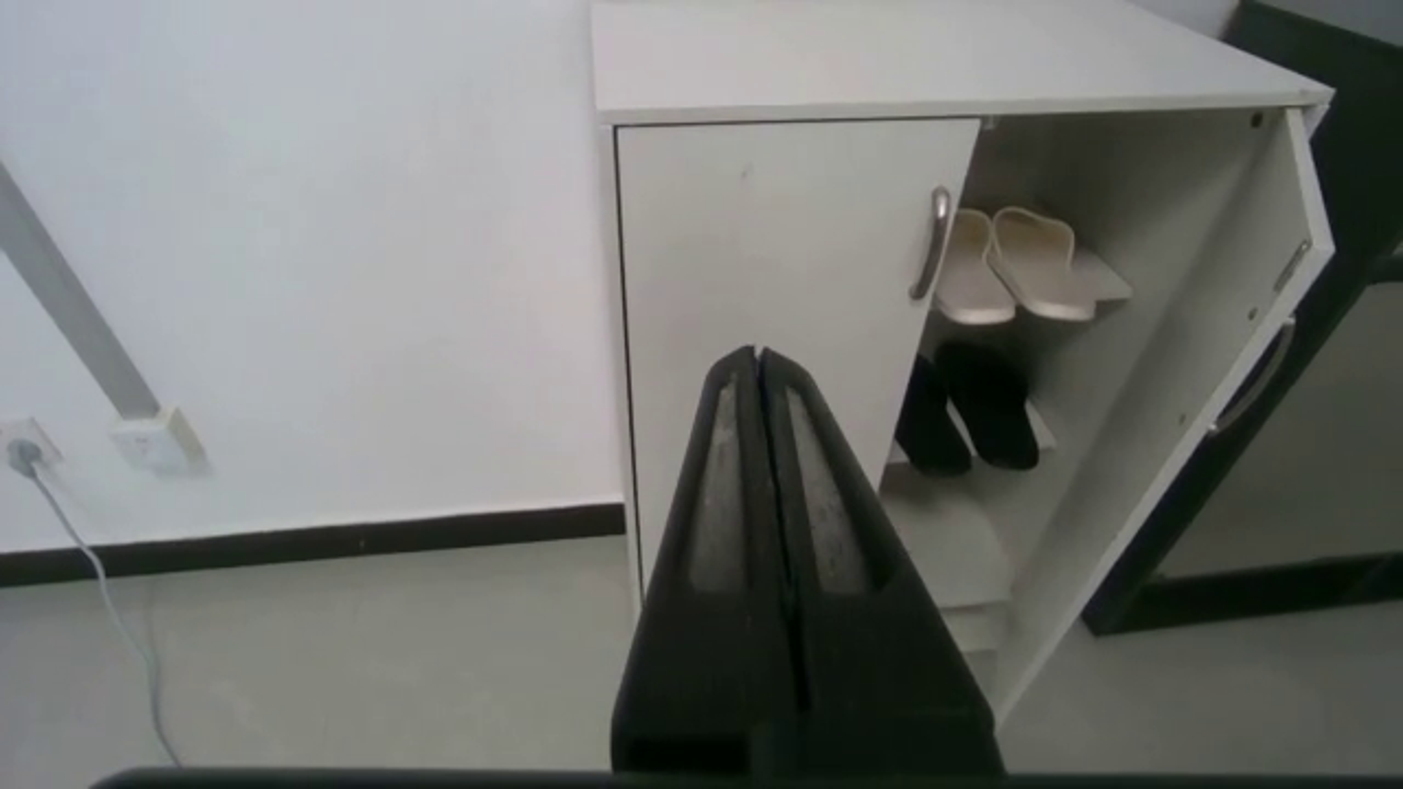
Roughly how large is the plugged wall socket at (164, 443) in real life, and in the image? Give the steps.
Actual size ≈ 8.9 cm
Endpoints: (124, 455), (194, 435)
Apparent size = √((194 − 124)² + (455 − 435)²) = 73 px
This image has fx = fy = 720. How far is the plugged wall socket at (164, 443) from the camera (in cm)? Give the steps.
Distance = focal length × actual size / apparent size = 720 × 8.9 / 73 = 87.8 cm
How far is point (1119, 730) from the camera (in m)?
1.01
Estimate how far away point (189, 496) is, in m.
1.02
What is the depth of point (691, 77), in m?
0.49
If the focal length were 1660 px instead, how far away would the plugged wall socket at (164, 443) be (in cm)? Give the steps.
Distance = focal length × actual size / apparent size = 1660 × 8.9 / 73 = 202.4 cm
